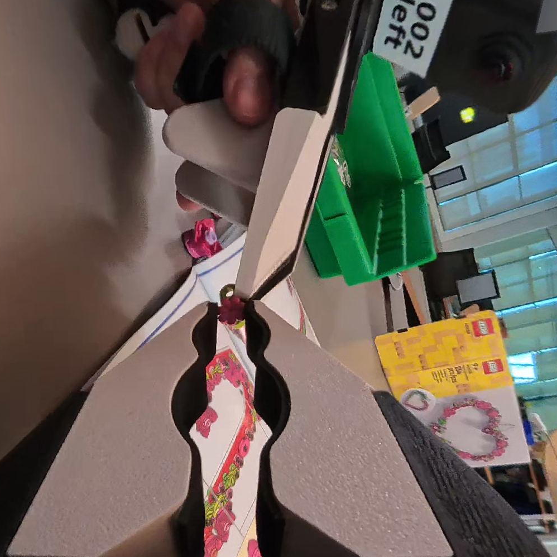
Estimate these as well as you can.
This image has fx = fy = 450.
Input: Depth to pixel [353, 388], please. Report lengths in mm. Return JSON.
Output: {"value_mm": 96}
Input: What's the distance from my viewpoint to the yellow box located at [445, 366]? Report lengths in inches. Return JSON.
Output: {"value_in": 22.6}
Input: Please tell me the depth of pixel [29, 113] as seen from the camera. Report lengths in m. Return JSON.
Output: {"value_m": 0.166}
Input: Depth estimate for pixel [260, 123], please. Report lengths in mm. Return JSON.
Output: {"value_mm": 172}
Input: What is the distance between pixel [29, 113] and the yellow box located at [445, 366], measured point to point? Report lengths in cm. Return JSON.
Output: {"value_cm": 53.3}
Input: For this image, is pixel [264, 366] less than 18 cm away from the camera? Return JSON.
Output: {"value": true}
